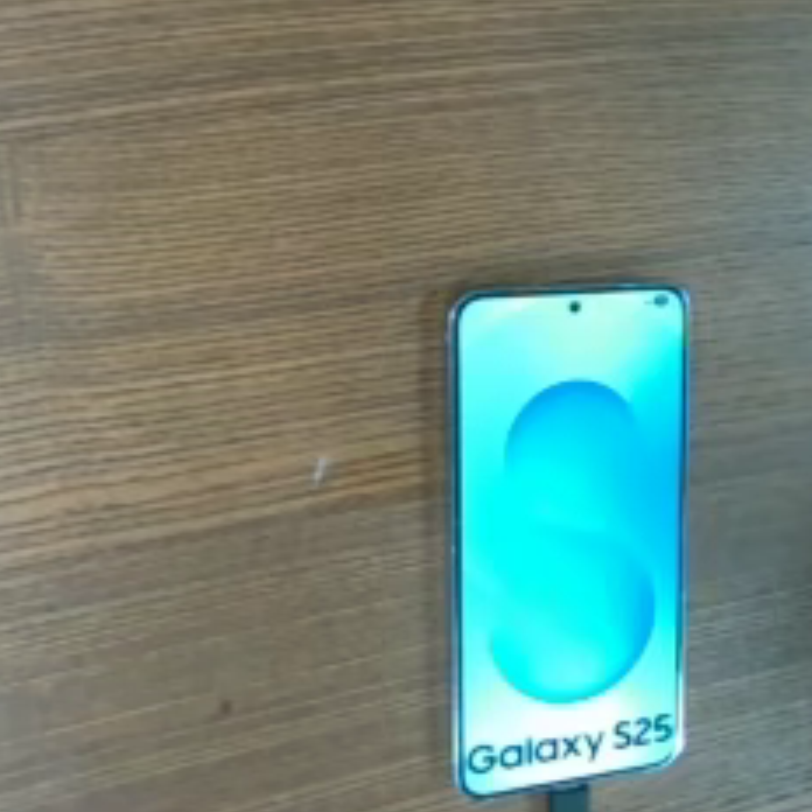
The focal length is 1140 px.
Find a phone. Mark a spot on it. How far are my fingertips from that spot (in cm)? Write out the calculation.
Where the fingertips would meet: pixel (483, 710), depth ≈ 9.5 cm
Phone: pixel (568, 355), depth ≈ 31.2 cm
Ahead = object depth - fingertip depth = 31.2 - 9.5 = 21.7 cm
Right of the fingertips ≈ 2.1 cm
Down from the fingertips ≈ -2.1 cm
Straight-line distance = √(ahead² + right² + down²) = √(21.7² + 2.1² + (-2.1)²) = 21.9 cm
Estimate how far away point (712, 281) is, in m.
0.33
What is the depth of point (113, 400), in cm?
28.4
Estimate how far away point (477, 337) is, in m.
0.30
